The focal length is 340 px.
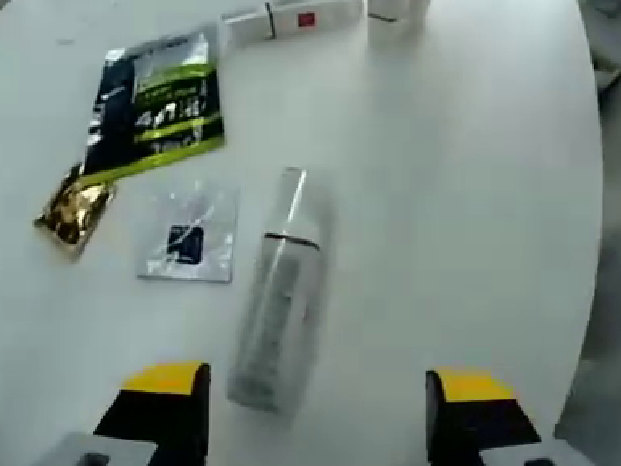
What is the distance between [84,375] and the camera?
0.167 meters

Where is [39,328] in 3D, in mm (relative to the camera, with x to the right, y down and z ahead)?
(-191, 70, 177)

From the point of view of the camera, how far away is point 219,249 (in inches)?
7.63

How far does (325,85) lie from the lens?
23.7cm

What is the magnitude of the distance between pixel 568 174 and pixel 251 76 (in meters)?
0.261

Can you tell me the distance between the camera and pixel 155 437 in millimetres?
66

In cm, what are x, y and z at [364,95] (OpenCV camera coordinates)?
(3.9, -10.0, 23.2)

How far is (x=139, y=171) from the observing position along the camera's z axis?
21.6 cm

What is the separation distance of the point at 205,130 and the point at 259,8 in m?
0.123

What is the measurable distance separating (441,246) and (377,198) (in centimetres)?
4.8

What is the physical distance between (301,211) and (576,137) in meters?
0.242

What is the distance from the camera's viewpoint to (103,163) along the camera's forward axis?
220 mm

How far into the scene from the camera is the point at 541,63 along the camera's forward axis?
0.250 metres

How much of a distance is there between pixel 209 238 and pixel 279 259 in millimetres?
58

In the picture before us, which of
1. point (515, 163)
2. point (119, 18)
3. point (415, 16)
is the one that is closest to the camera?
point (515, 163)

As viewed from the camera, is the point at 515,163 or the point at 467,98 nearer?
the point at 515,163

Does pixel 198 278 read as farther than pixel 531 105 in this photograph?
No

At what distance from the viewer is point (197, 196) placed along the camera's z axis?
0.207 metres

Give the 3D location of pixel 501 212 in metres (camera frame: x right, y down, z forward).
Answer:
(0.123, -0.012, 0.195)

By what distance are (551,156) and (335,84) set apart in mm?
177

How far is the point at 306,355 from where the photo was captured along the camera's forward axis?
0.560ft

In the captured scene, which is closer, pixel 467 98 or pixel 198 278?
pixel 198 278

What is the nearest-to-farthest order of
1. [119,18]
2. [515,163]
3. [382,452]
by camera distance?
1. [382,452]
2. [515,163]
3. [119,18]
